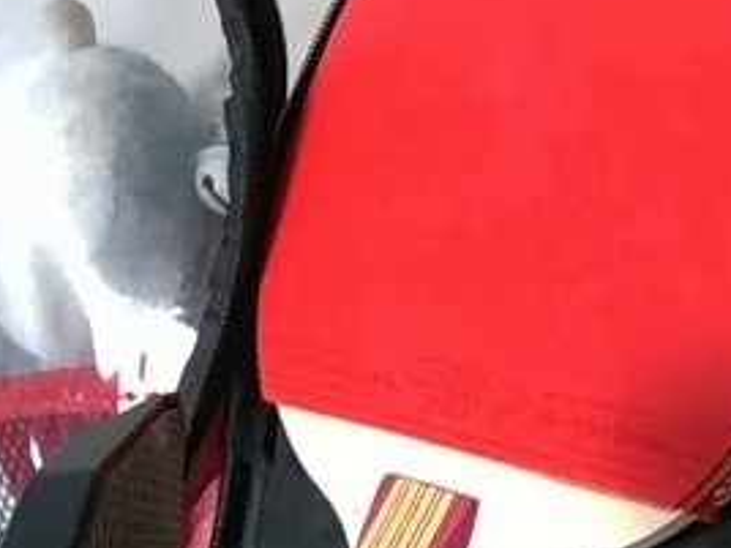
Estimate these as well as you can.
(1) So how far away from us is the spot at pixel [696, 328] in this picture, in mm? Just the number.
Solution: 179
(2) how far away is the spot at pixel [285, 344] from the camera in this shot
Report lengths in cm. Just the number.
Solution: 26.0
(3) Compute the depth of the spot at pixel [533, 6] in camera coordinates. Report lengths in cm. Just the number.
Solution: 22.7
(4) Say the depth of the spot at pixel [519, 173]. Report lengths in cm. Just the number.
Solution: 21.8
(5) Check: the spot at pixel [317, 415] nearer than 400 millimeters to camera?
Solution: Yes.
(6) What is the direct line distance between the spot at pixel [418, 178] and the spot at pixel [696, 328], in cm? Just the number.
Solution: 8.1
